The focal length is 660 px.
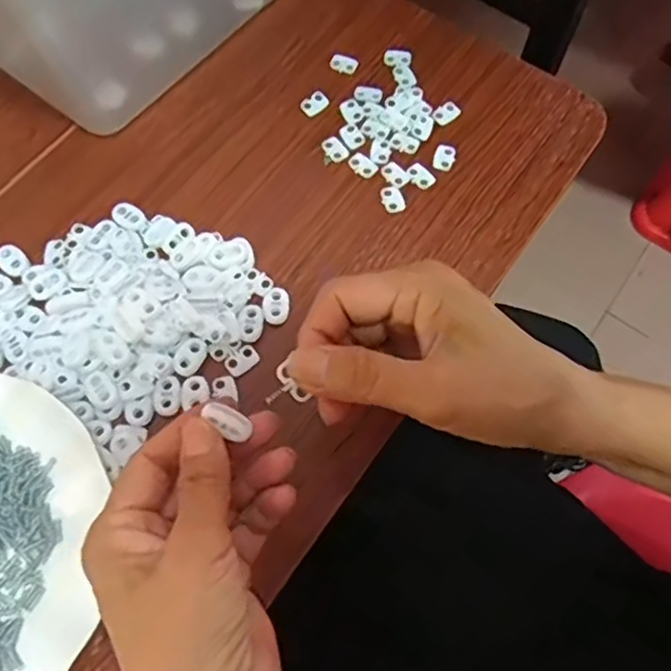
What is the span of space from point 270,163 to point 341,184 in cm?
4.8

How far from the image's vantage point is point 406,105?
0.443 m

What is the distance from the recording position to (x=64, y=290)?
1.245 ft

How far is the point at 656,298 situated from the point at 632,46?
0.459 metres

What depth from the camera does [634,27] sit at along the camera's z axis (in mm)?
1071

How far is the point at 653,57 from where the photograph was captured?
1098 mm

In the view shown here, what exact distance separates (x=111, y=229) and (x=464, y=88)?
25.3 centimetres

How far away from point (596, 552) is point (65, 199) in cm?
39.7

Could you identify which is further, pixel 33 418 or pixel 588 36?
pixel 588 36

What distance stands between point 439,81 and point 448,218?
0.104 m

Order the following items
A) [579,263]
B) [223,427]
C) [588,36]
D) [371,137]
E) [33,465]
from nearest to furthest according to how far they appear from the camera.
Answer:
[223,427]
[33,465]
[371,137]
[579,263]
[588,36]

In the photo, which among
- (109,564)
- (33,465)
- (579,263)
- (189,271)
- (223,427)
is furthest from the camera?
(579,263)

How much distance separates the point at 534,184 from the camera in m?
0.428

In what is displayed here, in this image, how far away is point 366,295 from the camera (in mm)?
277

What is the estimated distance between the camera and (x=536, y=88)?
1.493 feet

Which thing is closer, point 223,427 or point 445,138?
point 223,427

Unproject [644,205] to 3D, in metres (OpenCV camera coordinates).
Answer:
(0.472, -0.199, 1.003)

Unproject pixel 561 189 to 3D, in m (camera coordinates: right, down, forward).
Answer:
(0.145, -0.094, 0.423)

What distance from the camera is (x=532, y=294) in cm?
95.6

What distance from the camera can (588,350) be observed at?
3.061 feet

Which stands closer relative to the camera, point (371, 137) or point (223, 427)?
point (223, 427)

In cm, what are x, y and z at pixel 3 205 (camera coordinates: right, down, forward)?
(-21.1, -8.3, 41.7)

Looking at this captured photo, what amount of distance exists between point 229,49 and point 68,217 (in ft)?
0.529
